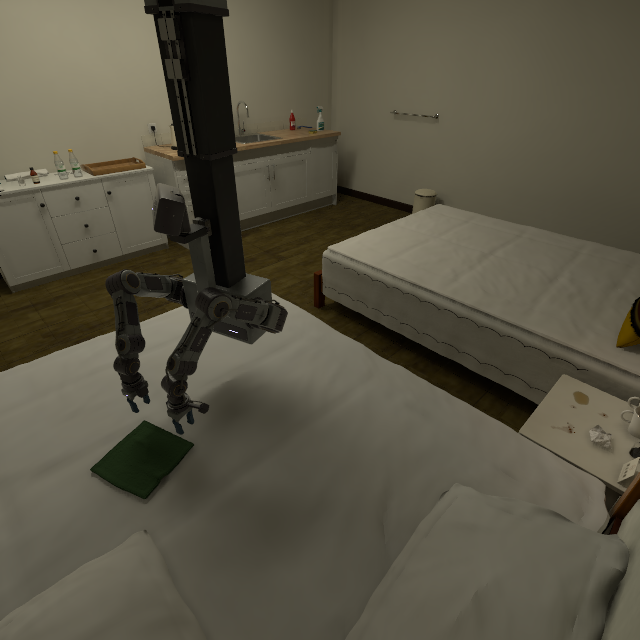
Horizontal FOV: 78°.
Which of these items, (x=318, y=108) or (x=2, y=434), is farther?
(x=318, y=108)

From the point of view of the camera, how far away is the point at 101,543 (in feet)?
3.509

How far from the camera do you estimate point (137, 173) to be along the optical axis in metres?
3.557

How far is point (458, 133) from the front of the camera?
13.943ft

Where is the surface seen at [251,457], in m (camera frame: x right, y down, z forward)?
(-0.228, 0.459, 1.308)

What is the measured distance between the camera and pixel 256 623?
91.7cm

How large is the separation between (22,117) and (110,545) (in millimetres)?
3596

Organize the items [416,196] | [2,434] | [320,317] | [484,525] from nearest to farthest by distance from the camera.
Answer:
[484,525]
[2,434]
[320,317]
[416,196]

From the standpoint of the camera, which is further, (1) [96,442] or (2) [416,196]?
(2) [416,196]

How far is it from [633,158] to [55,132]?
4907 millimetres

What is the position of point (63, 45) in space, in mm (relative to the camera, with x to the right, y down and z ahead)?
(-2078, -2224, 3178)

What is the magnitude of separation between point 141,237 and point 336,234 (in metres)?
2.022

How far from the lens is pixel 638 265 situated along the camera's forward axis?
256.1cm

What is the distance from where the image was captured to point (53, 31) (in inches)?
122.19

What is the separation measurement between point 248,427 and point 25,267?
9.734 ft

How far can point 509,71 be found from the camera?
3693 mm

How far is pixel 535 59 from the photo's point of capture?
3.515 m

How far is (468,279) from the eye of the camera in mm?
2374

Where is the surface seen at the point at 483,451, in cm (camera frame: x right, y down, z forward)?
(55.5, 44.6, 133.1)

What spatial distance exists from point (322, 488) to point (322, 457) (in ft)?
0.375

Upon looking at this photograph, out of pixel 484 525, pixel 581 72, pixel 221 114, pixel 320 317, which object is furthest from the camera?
pixel 581 72

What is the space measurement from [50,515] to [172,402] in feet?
1.501

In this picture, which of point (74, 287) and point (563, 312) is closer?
point (563, 312)
